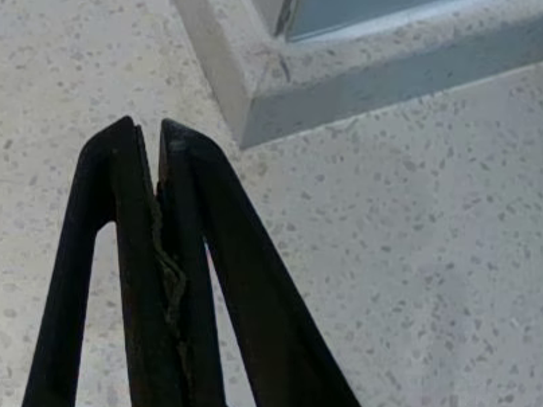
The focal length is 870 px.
<question>How far is the counter at (x=40, y=0) from me, looking through this camera?
A: 733 mm B: 111 mm C: 208 mm D: 390 mm</question>
<answer>D</answer>
<question>How far is the point at (x=512, y=100) from me, looking through this camera?
A: 783 mm B: 407 mm C: 1506 mm</question>
<answer>B</answer>
<question>How far is the point at (x=191, y=98) from me, looking through this camera?
A: 384 mm B: 748 mm C: 1458 mm</question>
<answer>A</answer>
<question>How far is the point at (x=280, y=171) from me, looking through this camera?
A: 181 mm B: 261 mm C: 376 mm</question>
<answer>C</answer>
<question>How far is the point at (x=179, y=35) from me, looking through this camera?
A: 248 mm B: 394 mm</question>
<answer>B</answer>
